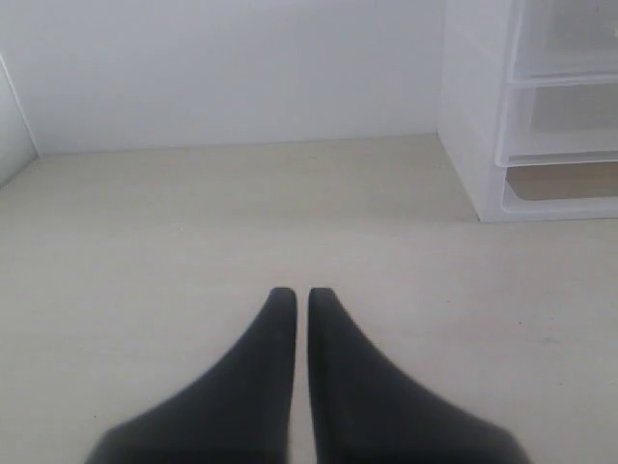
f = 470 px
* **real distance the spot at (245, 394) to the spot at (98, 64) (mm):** 622
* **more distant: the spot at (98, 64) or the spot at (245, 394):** spot at (98, 64)
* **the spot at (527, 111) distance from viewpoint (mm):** 405
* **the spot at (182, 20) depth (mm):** 567
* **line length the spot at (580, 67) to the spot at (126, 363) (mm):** 419
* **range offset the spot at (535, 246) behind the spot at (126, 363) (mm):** 76
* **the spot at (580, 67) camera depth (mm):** 390
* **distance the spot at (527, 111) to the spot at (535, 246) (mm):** 116
